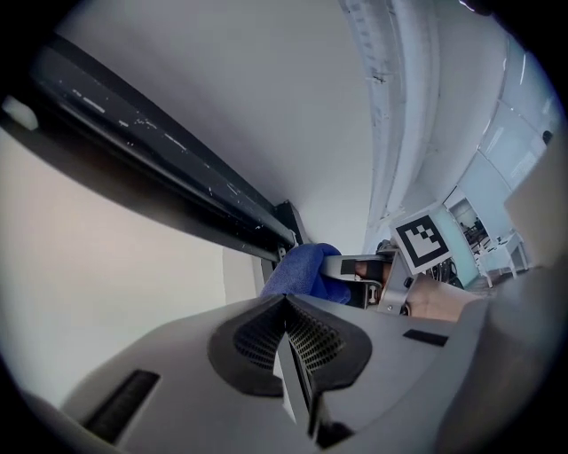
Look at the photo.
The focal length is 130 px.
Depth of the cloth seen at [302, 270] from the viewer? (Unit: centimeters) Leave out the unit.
14.5
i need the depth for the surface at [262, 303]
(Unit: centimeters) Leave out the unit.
8.6
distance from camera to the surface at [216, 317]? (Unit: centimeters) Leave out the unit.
6.6
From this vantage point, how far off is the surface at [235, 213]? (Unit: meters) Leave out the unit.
0.156
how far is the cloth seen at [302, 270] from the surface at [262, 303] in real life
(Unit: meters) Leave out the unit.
0.069
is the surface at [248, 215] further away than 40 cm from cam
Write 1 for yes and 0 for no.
0
